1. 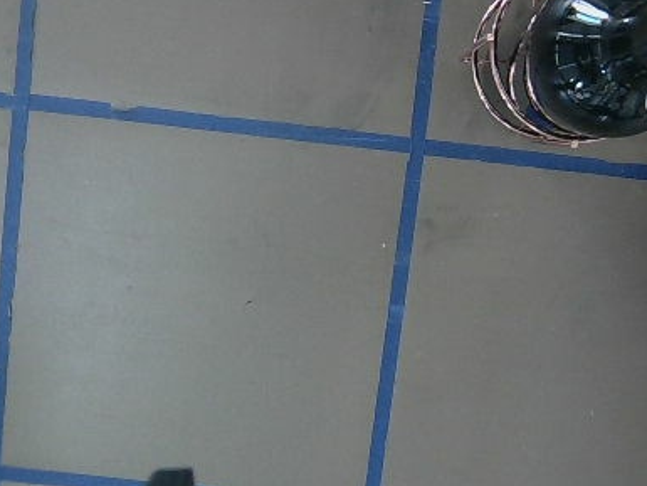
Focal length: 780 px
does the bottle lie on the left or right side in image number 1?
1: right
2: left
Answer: 1
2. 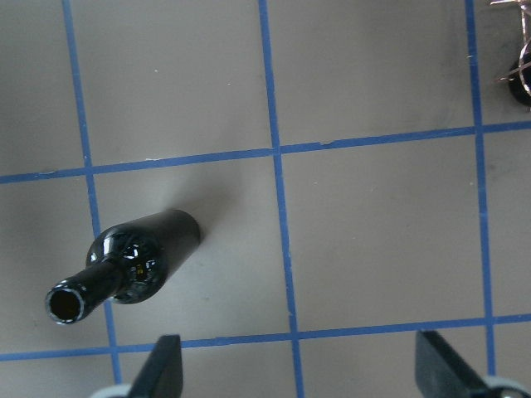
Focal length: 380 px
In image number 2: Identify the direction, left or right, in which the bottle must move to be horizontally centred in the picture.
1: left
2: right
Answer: 2
